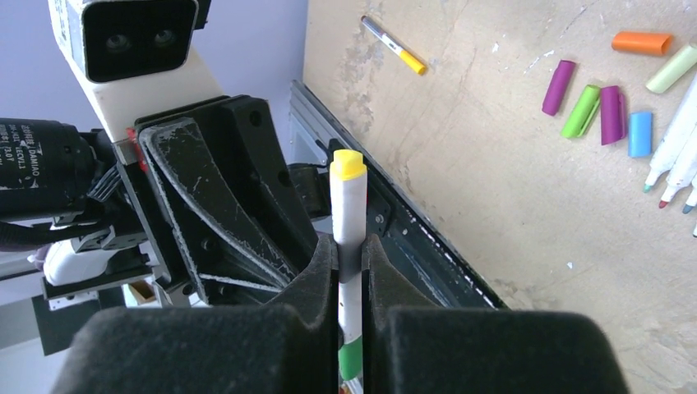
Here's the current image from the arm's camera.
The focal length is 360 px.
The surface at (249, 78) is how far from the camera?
approx. 69.7 centimeters

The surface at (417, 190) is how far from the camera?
approx. 48.4 centimeters

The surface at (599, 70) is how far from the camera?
approx. 26.1 centimeters

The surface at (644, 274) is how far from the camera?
approx. 26.7 centimeters

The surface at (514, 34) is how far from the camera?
approx. 31.2 centimeters

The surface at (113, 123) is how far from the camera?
approx. 15.4 centimeters

